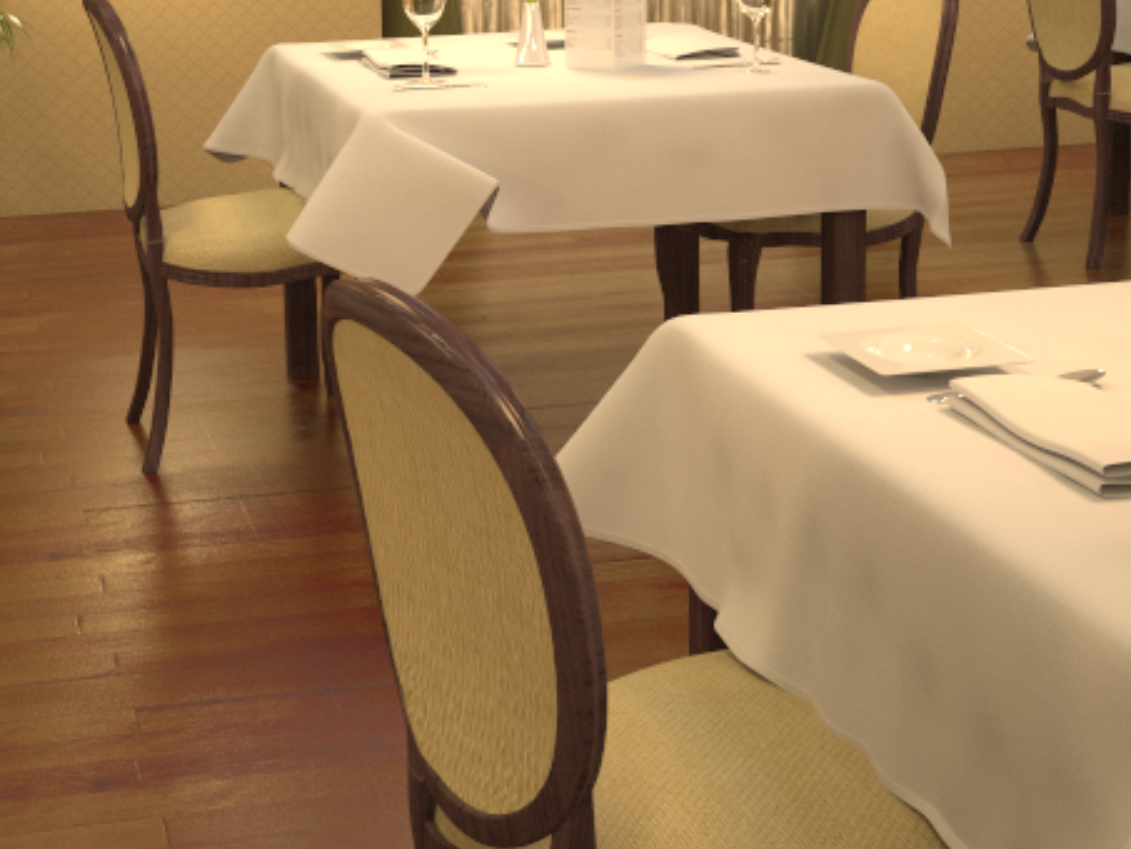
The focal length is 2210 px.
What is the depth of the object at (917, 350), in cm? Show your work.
Opposite edges: (847, 358), (1027, 354)
True size ≈ 18.0 cm
Apparent size = √((1027 − 847)² + (358 − 354)²) = 180 px
Distance from the camera = focal length × true size / apparent size = 2210 × 18.0 / 180 = 221.0 cm
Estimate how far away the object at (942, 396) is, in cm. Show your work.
Opposite edges: (931, 392), (1104, 374)
True size ≈ 16.7 cm
Apparent size = √((1104 − 931)² + (392 − 374)²) = 174 px
Distance from the camera = focal length × true size / apparent size = 2210 × 16.7 / 174 = 212.1 cm
